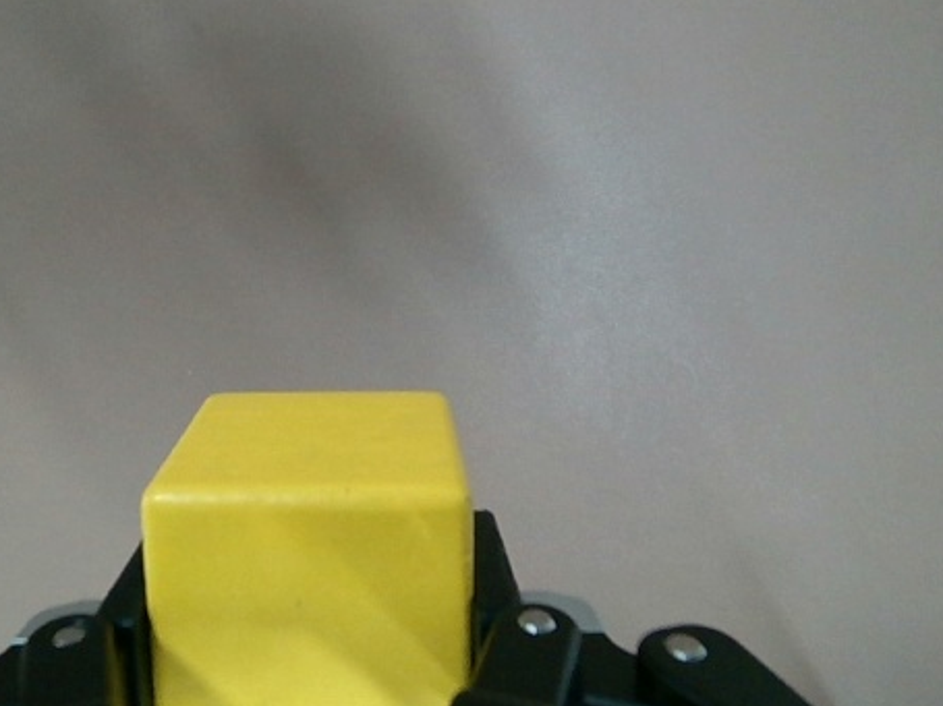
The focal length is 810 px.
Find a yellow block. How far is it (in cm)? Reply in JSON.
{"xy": [309, 516], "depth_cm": 12.2}
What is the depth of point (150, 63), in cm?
38.1
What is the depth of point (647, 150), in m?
0.36
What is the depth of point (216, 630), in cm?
12.4
